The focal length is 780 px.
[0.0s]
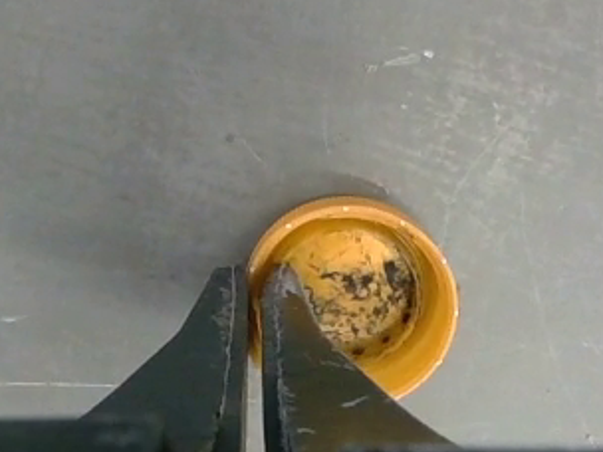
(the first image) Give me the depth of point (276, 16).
Around 137mm

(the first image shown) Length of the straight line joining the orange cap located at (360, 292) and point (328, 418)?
Around 77mm

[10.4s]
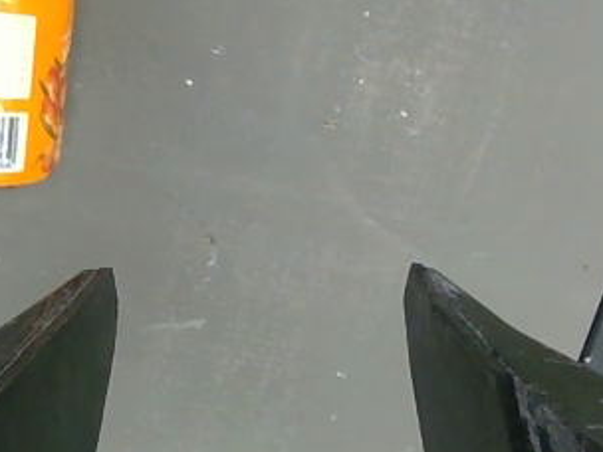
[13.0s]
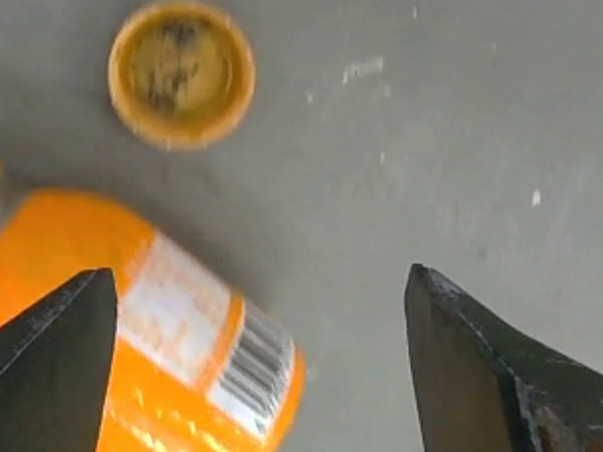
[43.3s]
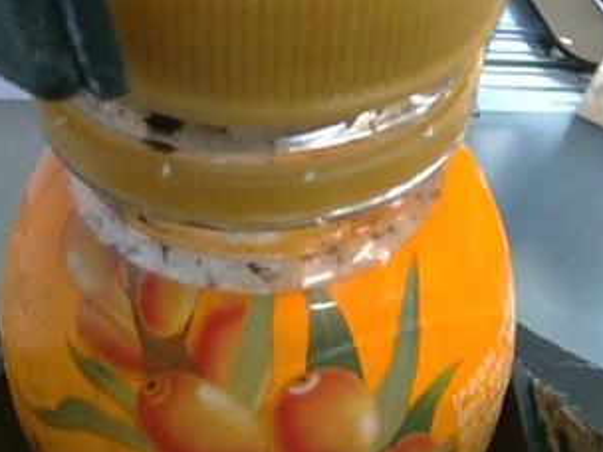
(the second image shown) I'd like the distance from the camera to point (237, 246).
Around 322mm

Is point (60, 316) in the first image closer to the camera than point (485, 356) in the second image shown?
No

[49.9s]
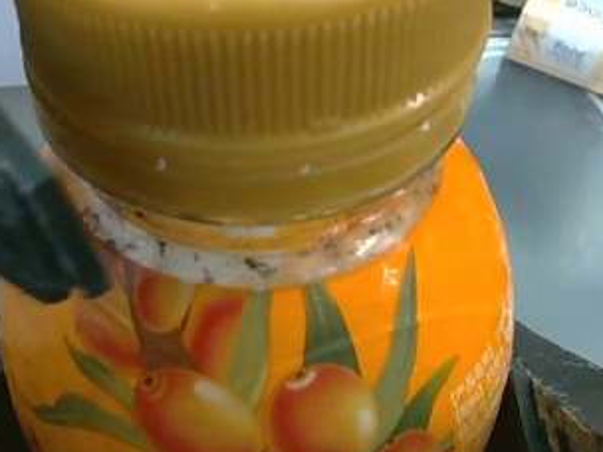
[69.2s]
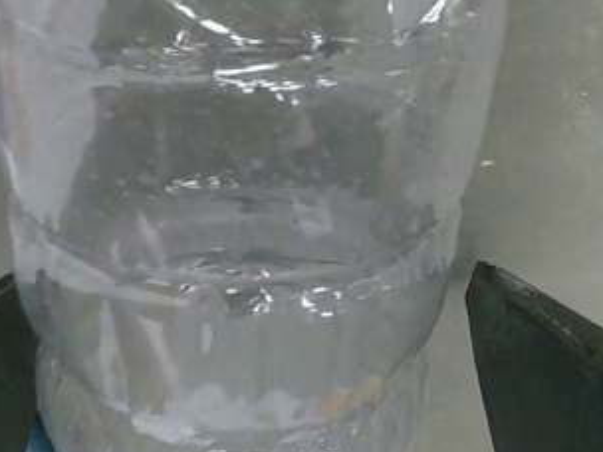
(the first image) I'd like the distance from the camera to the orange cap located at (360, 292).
Around 155mm

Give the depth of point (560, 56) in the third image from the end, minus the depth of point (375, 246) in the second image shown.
699mm

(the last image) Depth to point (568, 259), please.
Around 154mm

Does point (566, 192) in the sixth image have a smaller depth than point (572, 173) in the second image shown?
Yes

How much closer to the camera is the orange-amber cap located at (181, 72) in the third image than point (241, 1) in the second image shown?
68mm

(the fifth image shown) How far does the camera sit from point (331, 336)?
Around 73mm

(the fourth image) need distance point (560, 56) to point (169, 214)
Around 1046mm

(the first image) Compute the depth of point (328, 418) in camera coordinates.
Around 78mm

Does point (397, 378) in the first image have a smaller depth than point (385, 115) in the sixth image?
No

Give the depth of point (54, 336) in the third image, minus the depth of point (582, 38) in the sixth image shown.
-20mm

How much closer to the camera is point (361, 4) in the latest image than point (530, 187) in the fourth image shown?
726mm

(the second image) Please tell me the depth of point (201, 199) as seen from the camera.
Around 314mm

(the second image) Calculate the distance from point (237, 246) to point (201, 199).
Around 25mm

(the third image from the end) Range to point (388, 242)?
Around 76mm

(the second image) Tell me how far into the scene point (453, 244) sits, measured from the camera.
Around 330mm

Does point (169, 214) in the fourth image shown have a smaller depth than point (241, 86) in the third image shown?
Yes

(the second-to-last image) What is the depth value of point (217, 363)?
Around 73mm

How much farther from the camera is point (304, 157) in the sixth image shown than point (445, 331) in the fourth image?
38mm

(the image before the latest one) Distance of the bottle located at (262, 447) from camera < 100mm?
Yes

